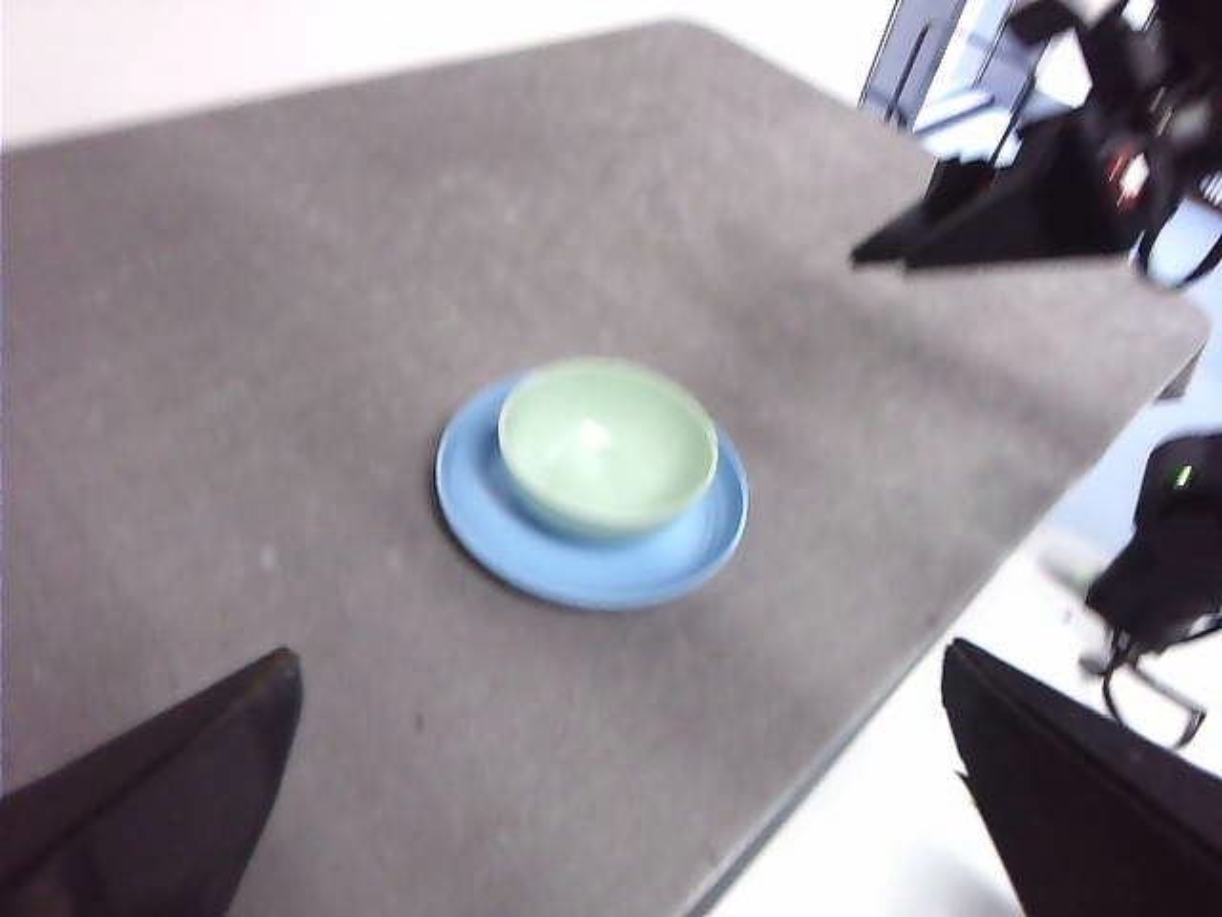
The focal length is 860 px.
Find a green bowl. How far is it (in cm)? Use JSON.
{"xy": [608, 447], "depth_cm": 58.7}
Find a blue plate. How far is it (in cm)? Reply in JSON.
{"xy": [646, 572], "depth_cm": 52.7}
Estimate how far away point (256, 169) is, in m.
0.751
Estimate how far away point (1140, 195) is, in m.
0.350
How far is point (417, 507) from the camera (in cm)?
53.6
